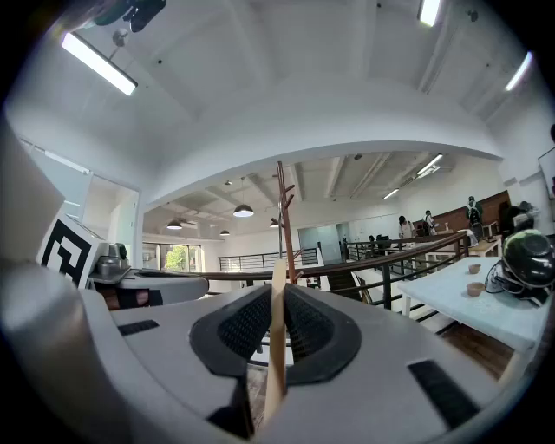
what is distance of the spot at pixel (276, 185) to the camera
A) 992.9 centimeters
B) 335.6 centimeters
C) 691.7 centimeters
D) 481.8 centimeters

D

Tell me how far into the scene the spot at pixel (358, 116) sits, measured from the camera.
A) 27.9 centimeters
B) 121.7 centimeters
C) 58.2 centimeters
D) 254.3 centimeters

B

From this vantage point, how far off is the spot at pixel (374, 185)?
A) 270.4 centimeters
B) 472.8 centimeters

B

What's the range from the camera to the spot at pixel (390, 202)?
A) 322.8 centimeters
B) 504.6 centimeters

B

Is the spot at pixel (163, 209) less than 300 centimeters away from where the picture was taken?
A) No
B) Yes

A

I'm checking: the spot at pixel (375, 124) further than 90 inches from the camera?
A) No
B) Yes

A

